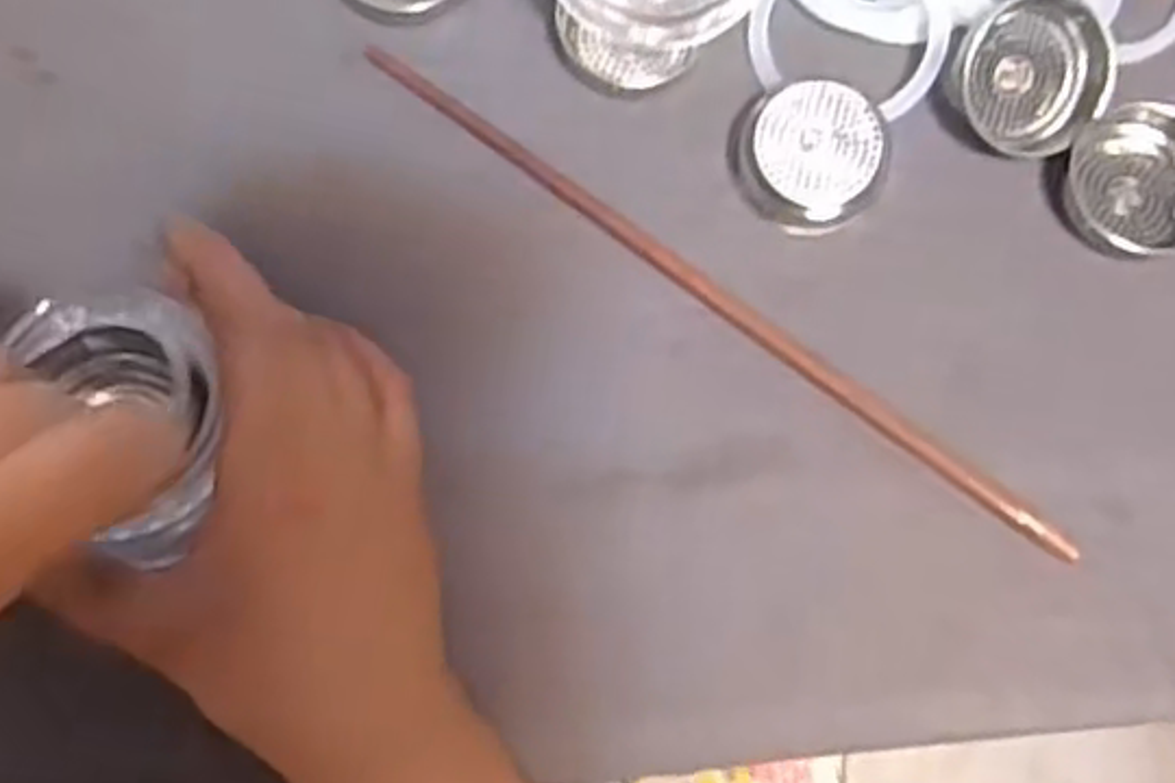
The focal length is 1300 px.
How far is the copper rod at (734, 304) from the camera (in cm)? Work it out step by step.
Edge pixels: (365, 48), (1080, 560)
True span ≈ 25.1 cm
Apparent span = √((1080 − 365)² + (560 − 48)²) = 879 px
Depth = focal length × true span ÷ apparent span = 1300 × 25.1 ÷ 879 = 37.1 cm
